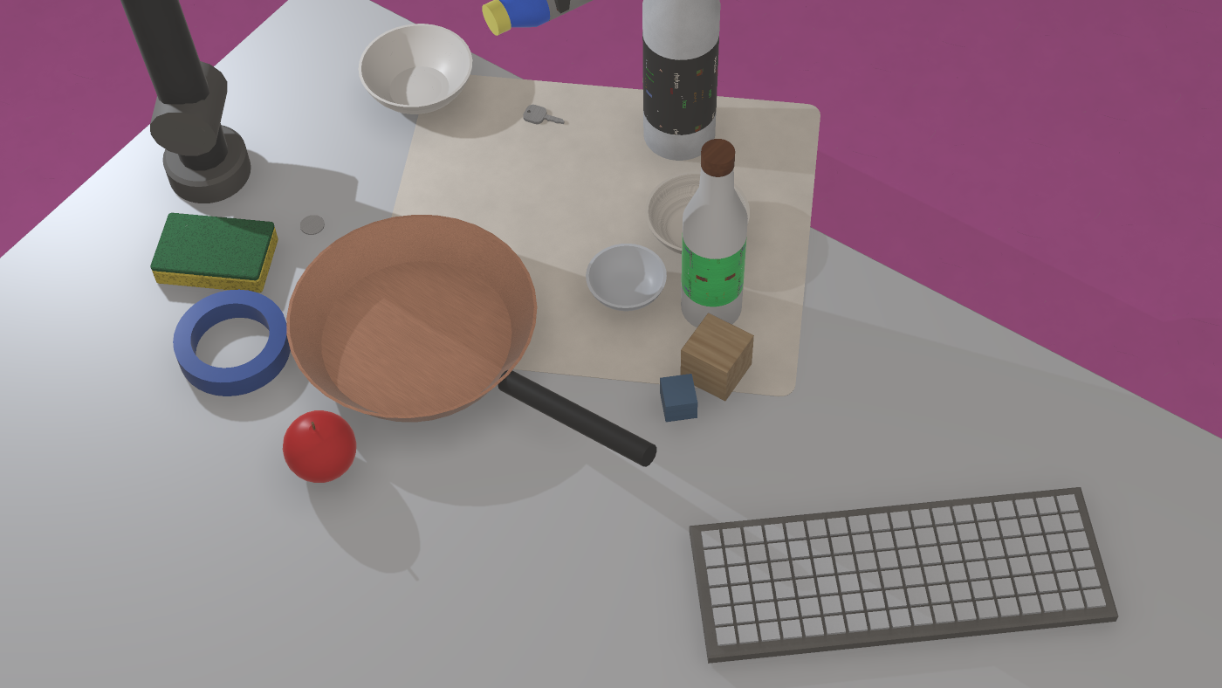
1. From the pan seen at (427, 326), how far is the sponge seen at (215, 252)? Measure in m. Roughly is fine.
roughly 0.2 m
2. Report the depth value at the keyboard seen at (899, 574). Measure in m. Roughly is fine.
roughly 1.5 m
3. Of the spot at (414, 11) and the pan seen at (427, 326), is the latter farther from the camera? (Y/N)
N
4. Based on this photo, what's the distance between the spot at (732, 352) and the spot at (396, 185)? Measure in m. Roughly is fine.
roughly 0.4 m
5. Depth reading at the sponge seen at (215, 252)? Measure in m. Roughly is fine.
roughly 1.8 m
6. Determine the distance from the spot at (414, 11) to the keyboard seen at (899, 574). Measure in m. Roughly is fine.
roughly 1.8 m
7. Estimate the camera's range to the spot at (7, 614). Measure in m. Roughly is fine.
roughly 1.6 m
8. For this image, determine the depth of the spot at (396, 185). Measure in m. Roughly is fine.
roughly 1.8 m
